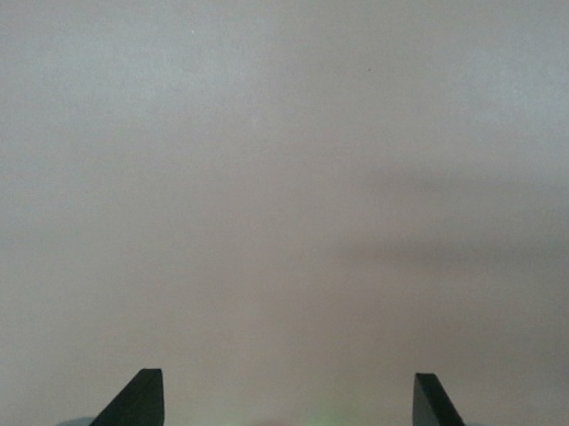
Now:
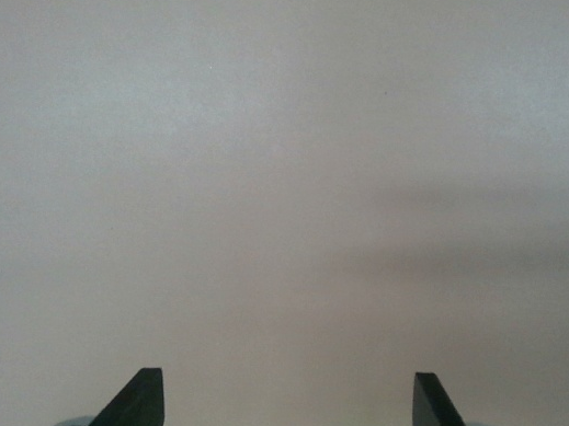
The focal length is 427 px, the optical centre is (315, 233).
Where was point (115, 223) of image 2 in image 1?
[90, 187]
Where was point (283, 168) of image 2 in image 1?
[262, 139]
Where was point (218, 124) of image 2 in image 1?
[198, 91]
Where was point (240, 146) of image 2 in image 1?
[220, 115]
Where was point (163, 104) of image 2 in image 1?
[143, 67]
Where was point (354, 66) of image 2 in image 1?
[339, 40]
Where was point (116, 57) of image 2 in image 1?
[95, 14]
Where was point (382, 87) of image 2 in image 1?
[366, 63]
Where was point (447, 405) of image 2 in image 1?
on the gripper
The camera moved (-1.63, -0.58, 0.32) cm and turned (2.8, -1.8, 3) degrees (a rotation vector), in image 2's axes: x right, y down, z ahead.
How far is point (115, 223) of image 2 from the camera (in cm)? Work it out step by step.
In image 1: (90, 187)
Lens distortion: small
With the camera's turn undone = (90, 187) rotated by (-2.8, 1.8, -3) degrees = (106, 220)
Parallax in x = 106 - 115 = -9 px, too small to triangulate
Depth ≈ 62.2 cm
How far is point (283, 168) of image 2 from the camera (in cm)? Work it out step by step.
In image 1: (262, 139)
Lens distortion: small
With the camera's turn undone = (262, 139) rotated by (-2.8, 1.8, -3) degrees = (272, 163)
Parallax in x = 272 - 283 = -11 px
Pixels from centre = 272 - 315 = -43 px
Depth = (focal length × move right - pixels from centre × move ahead) / parallax = (427 × (-1.63) - (-43) × 0.32) / (-11) = (-696.01 - (-13.76)) / (-11) = -682.25 / (-11) = 62.0 cm
